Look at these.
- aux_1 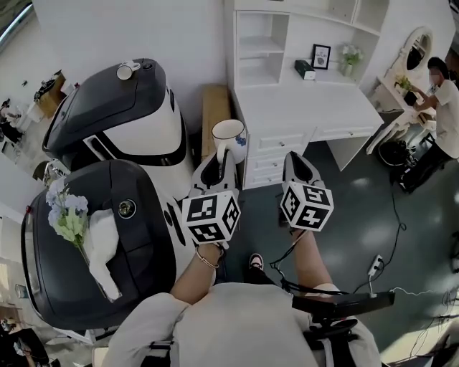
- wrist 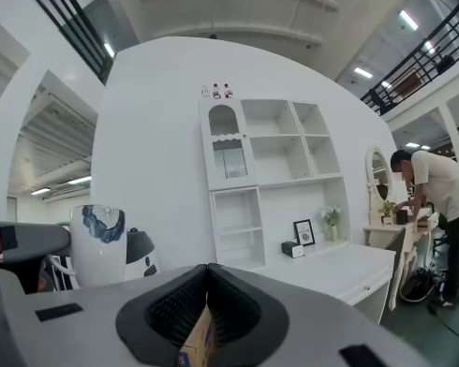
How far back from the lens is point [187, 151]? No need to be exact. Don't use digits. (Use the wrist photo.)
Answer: One hundred ten centimetres
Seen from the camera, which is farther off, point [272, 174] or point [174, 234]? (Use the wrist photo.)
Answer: Point [272, 174]
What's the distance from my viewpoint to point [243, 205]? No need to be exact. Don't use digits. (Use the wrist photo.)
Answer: One hundred six centimetres
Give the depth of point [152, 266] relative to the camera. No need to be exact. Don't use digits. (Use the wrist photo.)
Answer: Sixty-three centimetres
